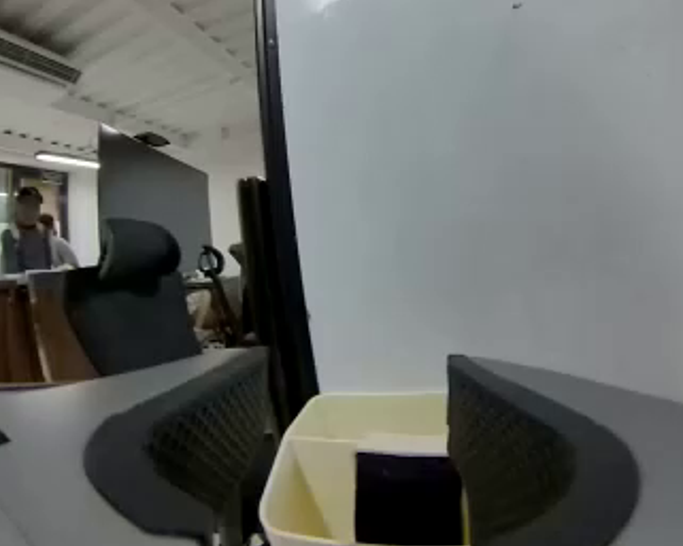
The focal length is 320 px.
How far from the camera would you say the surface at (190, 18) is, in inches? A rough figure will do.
Depth: 70in.
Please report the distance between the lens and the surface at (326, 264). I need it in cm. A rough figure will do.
23cm or so.
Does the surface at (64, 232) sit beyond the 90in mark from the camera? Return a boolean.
true
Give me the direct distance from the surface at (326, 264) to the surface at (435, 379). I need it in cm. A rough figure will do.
I'd say 11cm.
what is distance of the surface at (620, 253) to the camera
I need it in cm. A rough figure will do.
It's roughly 18cm from the lens.
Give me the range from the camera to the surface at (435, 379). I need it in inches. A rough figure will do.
9in.
